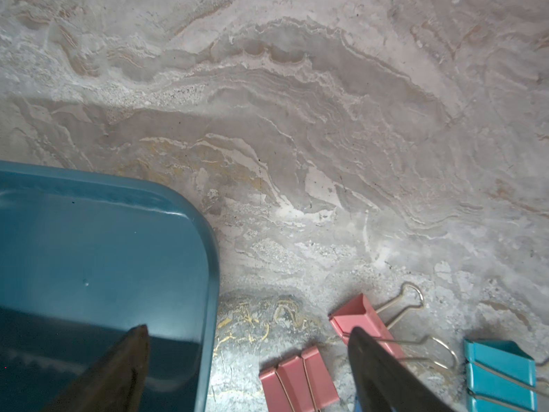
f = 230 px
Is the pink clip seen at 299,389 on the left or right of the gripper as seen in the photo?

right

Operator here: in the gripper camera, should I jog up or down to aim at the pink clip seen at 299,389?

down

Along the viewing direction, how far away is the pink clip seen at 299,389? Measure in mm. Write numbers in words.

one hundred seventy millimetres

